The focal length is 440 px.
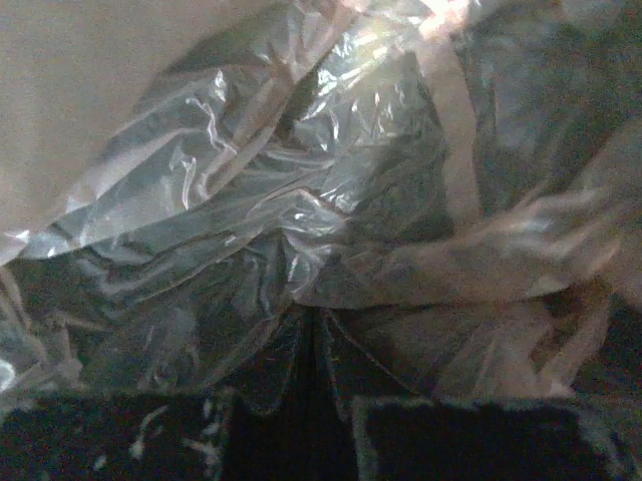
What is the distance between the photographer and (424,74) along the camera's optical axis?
11.5cm

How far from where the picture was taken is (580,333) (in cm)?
12.5

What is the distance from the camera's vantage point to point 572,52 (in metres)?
0.11

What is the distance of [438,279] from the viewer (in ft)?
0.42

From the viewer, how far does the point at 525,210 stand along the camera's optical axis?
120 millimetres

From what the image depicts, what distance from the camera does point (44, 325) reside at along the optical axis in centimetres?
14.4

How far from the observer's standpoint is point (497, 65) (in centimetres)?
11.2

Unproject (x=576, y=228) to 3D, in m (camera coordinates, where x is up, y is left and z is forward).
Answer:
(0.003, -0.071, 0.119)

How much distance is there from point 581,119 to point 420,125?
0.139ft

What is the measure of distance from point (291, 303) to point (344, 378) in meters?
0.06

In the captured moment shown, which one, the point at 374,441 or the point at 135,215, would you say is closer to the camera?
the point at 374,441

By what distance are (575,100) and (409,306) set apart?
73 mm

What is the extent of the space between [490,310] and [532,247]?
23mm

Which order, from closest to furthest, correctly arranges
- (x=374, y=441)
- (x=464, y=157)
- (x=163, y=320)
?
(x=374, y=441), (x=464, y=157), (x=163, y=320)

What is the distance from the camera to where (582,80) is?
11.1 centimetres

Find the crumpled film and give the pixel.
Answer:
(232, 252)

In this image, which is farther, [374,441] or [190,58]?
[190,58]

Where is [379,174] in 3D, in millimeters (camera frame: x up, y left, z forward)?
(19, -17, 123)
